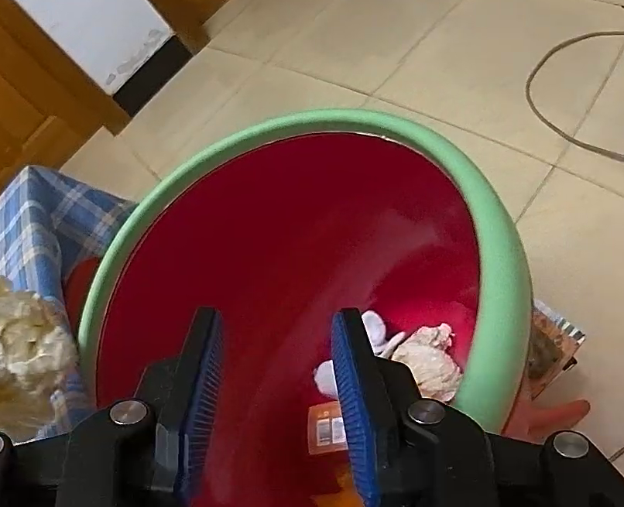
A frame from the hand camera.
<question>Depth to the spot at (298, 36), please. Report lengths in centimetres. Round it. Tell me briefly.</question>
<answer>I'd say 143cm.</answer>
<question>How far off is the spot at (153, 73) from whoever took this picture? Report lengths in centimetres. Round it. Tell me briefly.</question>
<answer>170cm, roughly.</answer>
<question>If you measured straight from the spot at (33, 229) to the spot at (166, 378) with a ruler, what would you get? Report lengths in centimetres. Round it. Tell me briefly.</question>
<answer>Approximately 31cm.</answer>
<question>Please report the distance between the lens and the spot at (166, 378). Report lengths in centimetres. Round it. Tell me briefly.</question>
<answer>Estimated at 10cm.</answer>
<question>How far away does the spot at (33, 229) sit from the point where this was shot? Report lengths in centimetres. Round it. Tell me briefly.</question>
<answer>It's about 34cm away.</answer>
